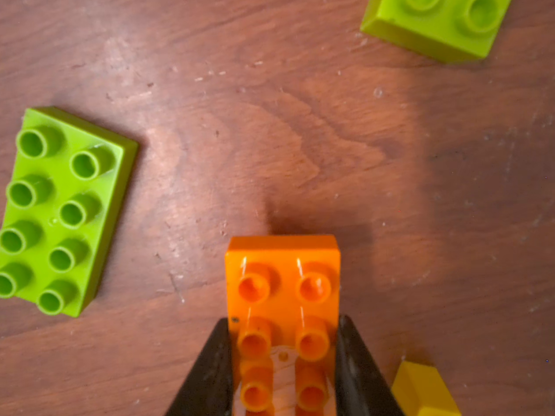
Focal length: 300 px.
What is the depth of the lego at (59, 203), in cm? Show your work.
True span ≈ 6.4 cm
Opposite edges: (31, 301), (83, 120)
Span in pixels = √((83 - 31)² + (301 - 120)²) = 188 px
Distance from the camera = focal length × true span / span in pixels = 300 × 6.4 / 188 = 10.2 cm
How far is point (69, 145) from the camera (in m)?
0.093
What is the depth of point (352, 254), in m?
0.112
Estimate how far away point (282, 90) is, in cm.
9.9
